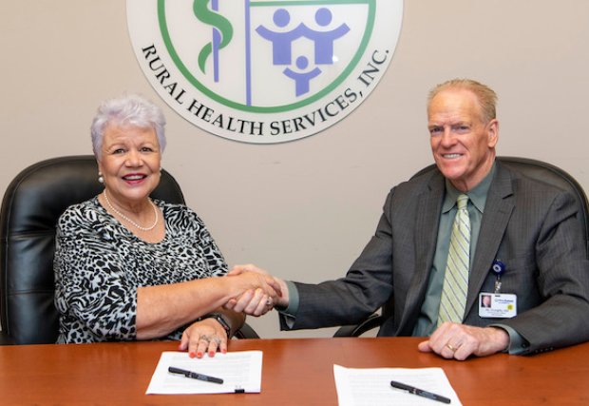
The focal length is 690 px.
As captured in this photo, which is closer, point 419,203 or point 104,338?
point 104,338

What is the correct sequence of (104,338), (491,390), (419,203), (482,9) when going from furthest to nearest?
(482,9), (419,203), (104,338), (491,390)

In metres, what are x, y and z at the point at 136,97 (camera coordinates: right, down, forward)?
(-0.56, -0.37, 2.44)

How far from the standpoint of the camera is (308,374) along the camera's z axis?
1.76 meters

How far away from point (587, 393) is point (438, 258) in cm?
91

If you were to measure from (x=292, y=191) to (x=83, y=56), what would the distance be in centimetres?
121

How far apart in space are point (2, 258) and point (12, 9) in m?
1.44

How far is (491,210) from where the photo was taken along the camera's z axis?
7.84 feet

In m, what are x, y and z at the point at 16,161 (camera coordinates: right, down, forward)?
(-1.39, -0.21, 3.45)

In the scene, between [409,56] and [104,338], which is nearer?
[104,338]

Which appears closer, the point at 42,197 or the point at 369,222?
the point at 42,197

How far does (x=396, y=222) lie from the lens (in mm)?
2586

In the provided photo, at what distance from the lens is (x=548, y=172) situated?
2578mm

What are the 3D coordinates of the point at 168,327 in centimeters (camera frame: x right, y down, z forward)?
(-40, 39, 217)

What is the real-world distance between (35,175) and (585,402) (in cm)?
198

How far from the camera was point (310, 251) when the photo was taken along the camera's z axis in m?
3.49

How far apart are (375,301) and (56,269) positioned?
115cm

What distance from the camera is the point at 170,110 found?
3.35 m

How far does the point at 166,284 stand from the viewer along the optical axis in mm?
2270

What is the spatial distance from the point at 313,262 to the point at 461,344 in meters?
1.69

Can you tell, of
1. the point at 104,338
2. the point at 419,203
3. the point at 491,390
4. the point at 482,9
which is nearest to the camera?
the point at 491,390

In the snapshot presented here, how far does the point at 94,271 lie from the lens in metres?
2.16

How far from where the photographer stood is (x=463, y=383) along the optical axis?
1.69 metres
